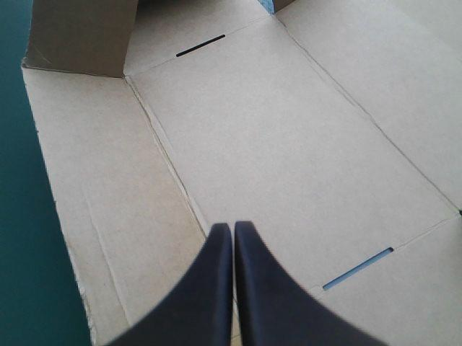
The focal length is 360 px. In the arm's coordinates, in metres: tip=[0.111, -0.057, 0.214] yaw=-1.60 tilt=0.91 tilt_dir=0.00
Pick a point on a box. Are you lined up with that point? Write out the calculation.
Box: at (289, 144)
Going straight down, the gripper lands at: (242, 316)
Gap right in the picture ~ 0.050 m
Gap up in the picture ~ 0.143 m
Picture right, in the arm's axes = (cos(yaw), sin(yaw)) = (cos(-1.60), sin(-1.60)) = (-0.029, -1.000)
Picture up, in the arm's axes = (-sin(yaw), cos(yaw)) = (1.000, -0.029)
Move = gap right * picture right + gap up * picture up = 0.050 * (-0.029, -1.000) + 0.143 * (1.000, -0.029) = (0.142, -0.054) m
Goal = tip + move = (0.111, -0.057) + (0.142, -0.054) = (0.253, -0.111) m
Length of the move = sqrt(0.142**2 + (-0.054)**2) = 0.152 m
Lined up (within 0.02 m)? 0.152 >= 0.02, so no
